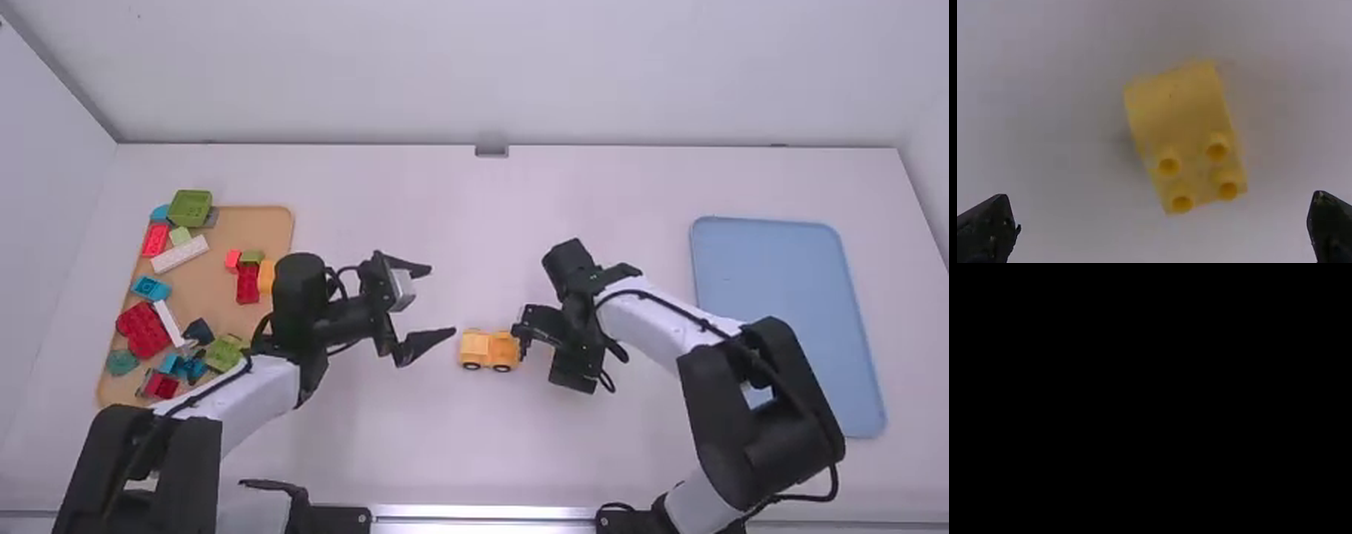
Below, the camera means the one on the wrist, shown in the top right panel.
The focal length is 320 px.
Prompt: I'd like to know the width of the yellow curved block at (1178, 107). Give it in cm. Use a full sentence.
Response: The true width of the yellow curved block at (1178, 107) is 3.2 cm.

Prompt: how long the yellow curved block at (1178, 107) is? Give it in cm. Use a full sentence.
Response: The physical length of the yellow curved block at (1178, 107) comes to roughly 4.8 cm.

